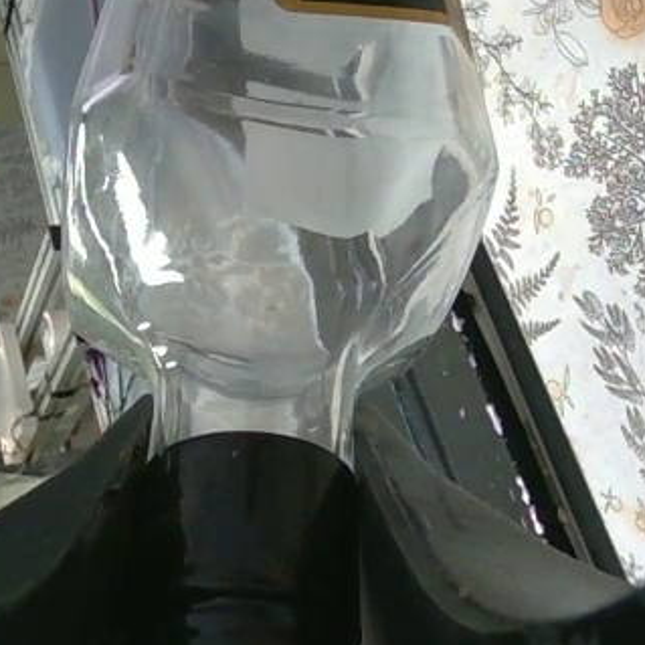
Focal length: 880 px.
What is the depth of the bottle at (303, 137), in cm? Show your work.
Actual span ~ 6.3 cm
Edges: (73, 137), (492, 137)
Span in pixels = 492 - 73 = 419 px
Distance = focal length * actual span / span in pixels = 880 * 6.3 / 419 = 13.2 cm
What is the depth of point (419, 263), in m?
0.126
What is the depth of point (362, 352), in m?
0.123
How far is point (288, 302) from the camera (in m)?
0.121
